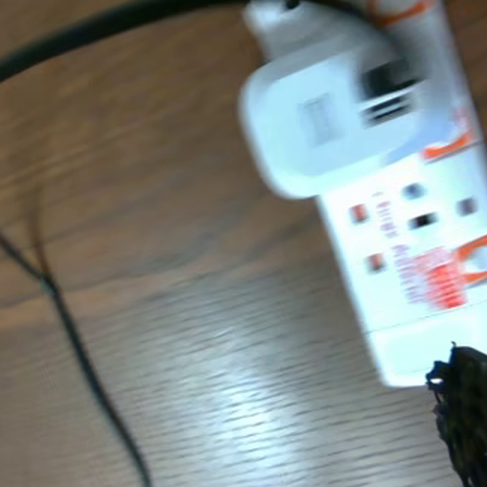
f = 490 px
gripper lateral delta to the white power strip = 6.4 cm right.
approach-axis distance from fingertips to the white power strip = 8.9 cm.
